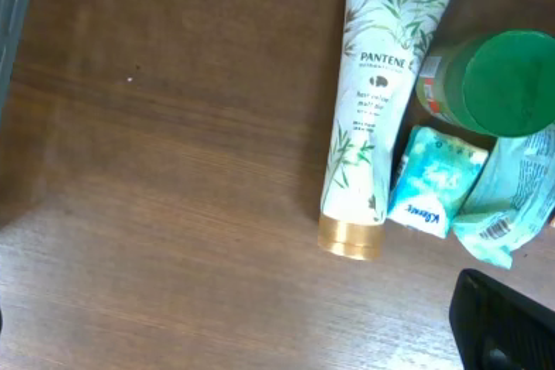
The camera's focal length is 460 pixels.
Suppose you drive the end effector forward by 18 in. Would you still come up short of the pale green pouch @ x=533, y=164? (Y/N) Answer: N
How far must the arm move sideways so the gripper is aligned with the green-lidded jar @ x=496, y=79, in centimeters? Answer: To line the gripper up with the green-lidded jar @ x=496, y=79, it needs to move 16.1 cm to the right.
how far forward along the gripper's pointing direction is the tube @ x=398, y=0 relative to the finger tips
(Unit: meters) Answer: The approach depth from the fingertips to the tube @ x=398, y=0 is about 0.265 m.
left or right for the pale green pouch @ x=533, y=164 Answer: To line up with the pale green pouch @ x=533, y=164, the gripper must shift right.
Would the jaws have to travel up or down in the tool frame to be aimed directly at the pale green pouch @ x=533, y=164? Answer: In the end effector's frame, the vertical direction toward the pale green pouch @ x=533, y=164 is down.
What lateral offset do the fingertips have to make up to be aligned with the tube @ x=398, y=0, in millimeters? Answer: Measured left/right from the fingertips, the tube @ x=398, y=0 sits 121 mm to the right.
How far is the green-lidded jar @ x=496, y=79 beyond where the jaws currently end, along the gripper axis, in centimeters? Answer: Depth-wise, along the approach, the green-lidded jar @ x=496, y=79 lies in front of the fingers by 19.1 cm.
